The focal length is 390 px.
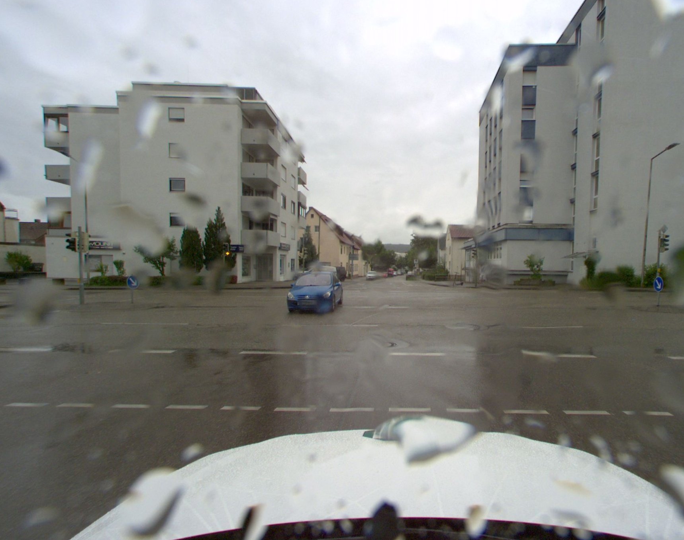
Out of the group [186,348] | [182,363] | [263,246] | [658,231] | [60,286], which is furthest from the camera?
[263,246]

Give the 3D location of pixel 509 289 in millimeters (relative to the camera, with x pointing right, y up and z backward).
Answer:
(11455, -1291, -25137)

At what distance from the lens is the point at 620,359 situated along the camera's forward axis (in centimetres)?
694

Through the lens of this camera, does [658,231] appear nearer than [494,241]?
Yes

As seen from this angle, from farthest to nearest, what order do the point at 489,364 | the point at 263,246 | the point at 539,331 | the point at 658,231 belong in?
the point at 263,246 > the point at 658,231 > the point at 539,331 > the point at 489,364

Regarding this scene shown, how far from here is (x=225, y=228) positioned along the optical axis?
31817mm

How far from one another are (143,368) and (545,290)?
74.1 ft

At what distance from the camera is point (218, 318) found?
13828 millimetres

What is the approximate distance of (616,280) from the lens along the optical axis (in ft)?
76.7

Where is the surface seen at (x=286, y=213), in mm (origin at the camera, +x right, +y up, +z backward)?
(-5357, 5571, -40112)

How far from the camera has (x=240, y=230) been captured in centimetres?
3322

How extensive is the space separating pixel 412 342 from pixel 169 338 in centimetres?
624

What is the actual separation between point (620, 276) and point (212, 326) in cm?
2461

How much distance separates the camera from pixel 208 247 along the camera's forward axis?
30.5m

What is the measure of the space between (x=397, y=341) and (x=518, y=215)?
86.5 feet

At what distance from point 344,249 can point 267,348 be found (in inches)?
2353

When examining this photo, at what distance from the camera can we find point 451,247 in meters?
67.9

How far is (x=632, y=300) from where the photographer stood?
1680cm

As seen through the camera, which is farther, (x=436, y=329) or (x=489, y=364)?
(x=436, y=329)

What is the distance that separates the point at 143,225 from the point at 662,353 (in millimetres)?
34700

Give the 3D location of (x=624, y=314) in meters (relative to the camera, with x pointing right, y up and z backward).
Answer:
(9.95, -1.55, -12.44)

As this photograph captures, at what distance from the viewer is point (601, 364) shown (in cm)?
642

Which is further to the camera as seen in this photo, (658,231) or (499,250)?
(499,250)
